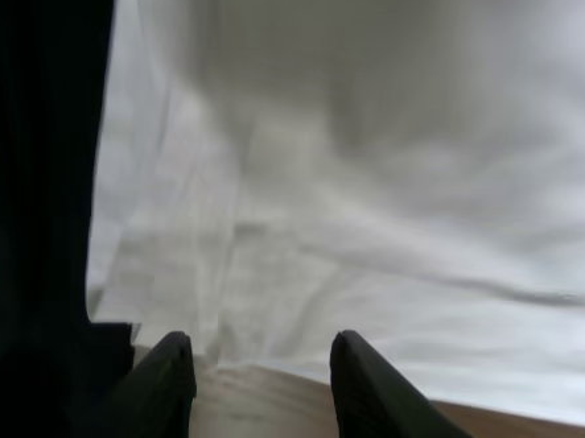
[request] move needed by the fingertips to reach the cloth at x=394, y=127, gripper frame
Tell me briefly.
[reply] Roughly 47 millimeters right, 29 millimeters up and 76 millimeters forward.
